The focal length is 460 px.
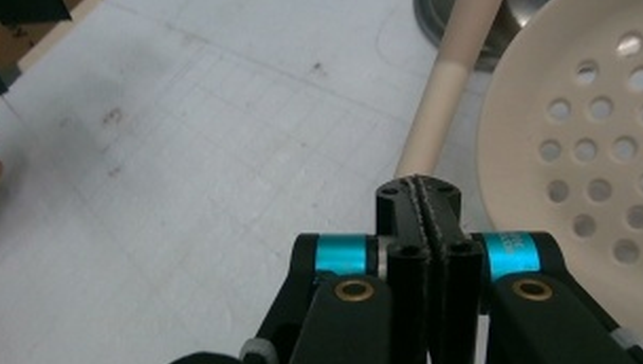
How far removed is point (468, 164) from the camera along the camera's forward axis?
0.175 m

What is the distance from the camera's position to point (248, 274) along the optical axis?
0.197m

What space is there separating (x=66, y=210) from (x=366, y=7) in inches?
8.38

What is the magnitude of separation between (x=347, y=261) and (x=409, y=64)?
16.1 cm

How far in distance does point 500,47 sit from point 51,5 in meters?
0.248

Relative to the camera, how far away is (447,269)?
0.073 metres

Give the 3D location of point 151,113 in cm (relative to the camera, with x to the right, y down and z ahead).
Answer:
(-10.7, -4.3, 30.5)

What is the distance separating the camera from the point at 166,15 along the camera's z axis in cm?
37.4

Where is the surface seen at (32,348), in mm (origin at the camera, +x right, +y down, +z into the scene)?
(-140, 82, 236)

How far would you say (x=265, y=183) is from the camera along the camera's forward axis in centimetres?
22.2

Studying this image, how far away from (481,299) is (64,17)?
296 mm

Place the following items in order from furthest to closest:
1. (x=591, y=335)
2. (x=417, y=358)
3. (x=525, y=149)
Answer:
(x=525, y=149), (x=417, y=358), (x=591, y=335)

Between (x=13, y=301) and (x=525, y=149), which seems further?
(x=13, y=301)

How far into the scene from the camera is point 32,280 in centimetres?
26.7

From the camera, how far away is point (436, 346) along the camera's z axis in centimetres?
7.6

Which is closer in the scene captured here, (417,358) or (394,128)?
(417,358)

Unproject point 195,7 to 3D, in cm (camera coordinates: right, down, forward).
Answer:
(-9.3, -13.0, 35.8)

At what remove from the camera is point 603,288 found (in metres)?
0.122

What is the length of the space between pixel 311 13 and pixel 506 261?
240 mm

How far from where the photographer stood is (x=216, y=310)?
0.639ft

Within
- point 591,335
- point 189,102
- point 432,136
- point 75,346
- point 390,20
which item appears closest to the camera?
point 591,335

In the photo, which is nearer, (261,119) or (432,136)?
(432,136)

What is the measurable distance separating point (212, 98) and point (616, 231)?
22.5 centimetres
